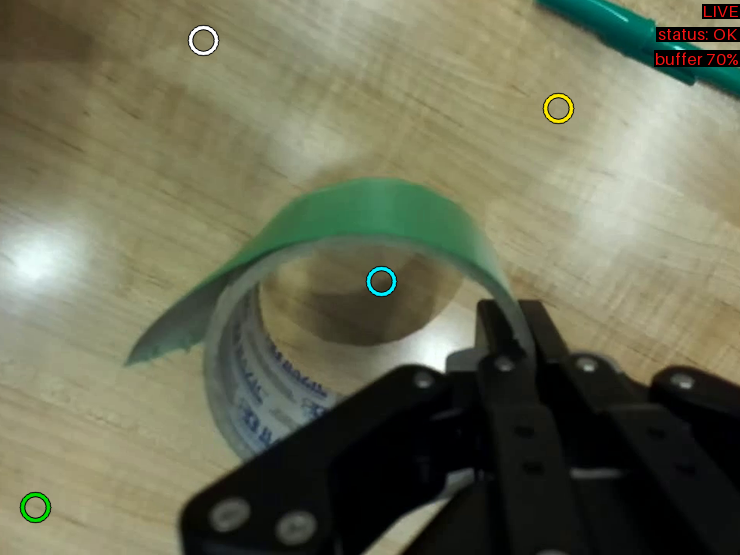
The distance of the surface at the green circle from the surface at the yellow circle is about 25.8 cm.
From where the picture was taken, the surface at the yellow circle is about 19.5 cm away.
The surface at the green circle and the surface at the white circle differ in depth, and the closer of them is the surface at the white circle.
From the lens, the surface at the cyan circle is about 21.3 cm away.
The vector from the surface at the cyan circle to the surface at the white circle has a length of 10.1 cm.
